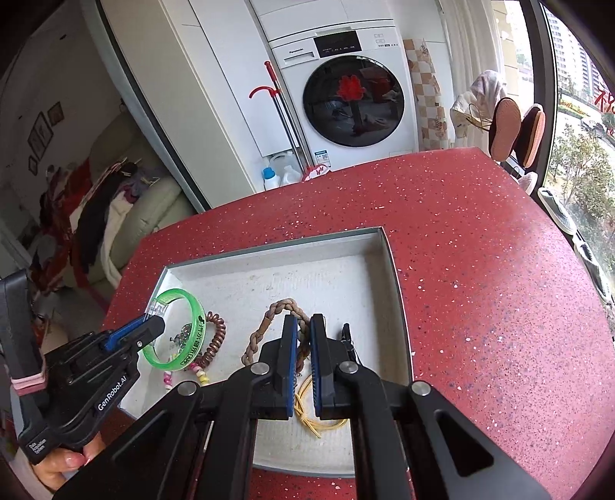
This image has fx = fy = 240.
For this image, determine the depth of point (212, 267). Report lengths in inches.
11.2 in
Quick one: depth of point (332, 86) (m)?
0.857 m
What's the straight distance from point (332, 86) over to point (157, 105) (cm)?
77.3 cm
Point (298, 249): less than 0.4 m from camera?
yep
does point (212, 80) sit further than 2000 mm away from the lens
nope
